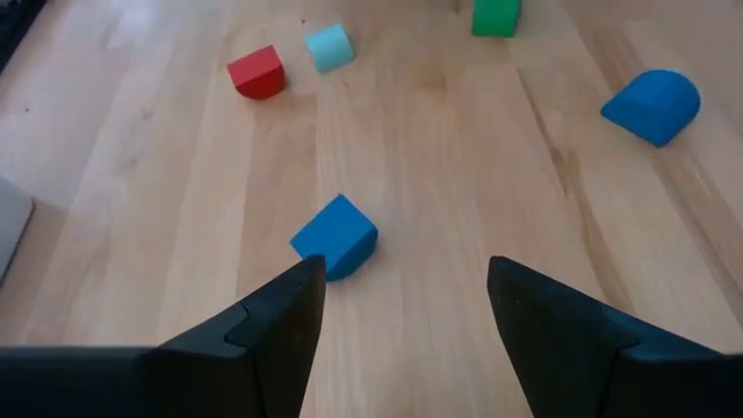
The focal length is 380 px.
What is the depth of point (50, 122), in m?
0.331
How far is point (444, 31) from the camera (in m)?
0.283
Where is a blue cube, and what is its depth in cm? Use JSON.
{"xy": [334, 236], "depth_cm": 19.2}
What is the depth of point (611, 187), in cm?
19.7
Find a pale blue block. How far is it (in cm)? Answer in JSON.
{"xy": [329, 47], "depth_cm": 28.1}
